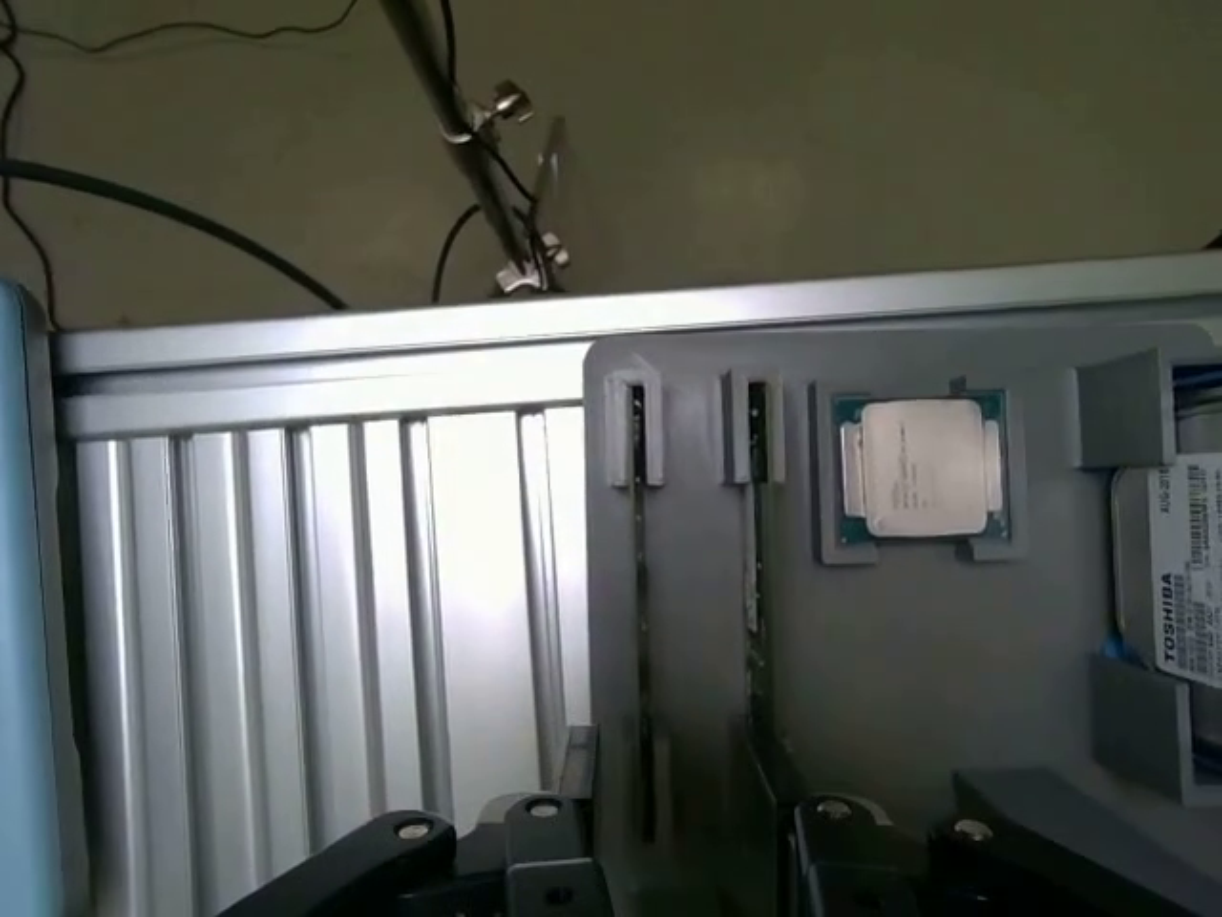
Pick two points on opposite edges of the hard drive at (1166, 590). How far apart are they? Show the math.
True size ~ 5.9 cm
Edge pixels: (1166, 467), (1166, 673)
Size in pixels = 673 - 467 = 206 px
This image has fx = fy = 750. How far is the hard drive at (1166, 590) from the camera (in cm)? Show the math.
Depth = focal length * true size / size in pixels = 750 * 5.9 / 206 = 21.5 cm
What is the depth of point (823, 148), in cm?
112.3
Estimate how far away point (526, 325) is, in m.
0.255
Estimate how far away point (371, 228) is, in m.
1.113
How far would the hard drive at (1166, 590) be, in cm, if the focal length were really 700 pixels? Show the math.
Depth = focal length * true size / size in pixels = 700 * 5.9 / 206 = 20.0 cm
